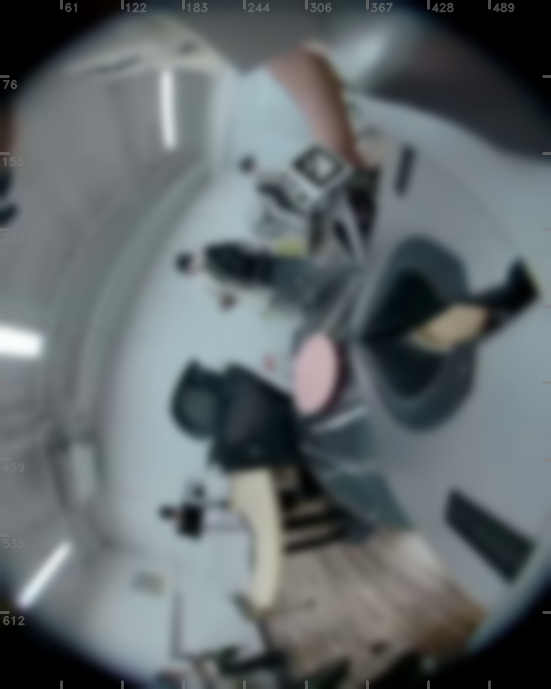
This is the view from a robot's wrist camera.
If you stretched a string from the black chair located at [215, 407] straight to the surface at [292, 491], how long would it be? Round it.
Close to 0.5 metres.
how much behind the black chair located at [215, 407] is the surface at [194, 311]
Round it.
1.7 metres behind.
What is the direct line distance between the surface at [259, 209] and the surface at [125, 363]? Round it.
About 3.5 metres apart.
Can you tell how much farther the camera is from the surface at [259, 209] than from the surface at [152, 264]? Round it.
That's about 0.5 metres.
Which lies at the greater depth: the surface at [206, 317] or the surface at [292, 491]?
The surface at [206, 317], I'd say.
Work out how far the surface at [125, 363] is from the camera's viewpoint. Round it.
About 1.9 metres.
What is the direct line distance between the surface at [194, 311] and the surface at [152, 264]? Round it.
About 1.2 metres.
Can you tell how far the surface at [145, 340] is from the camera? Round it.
Estimated at 2.0 metres.
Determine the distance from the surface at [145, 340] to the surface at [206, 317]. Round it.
About 1.0 metres.
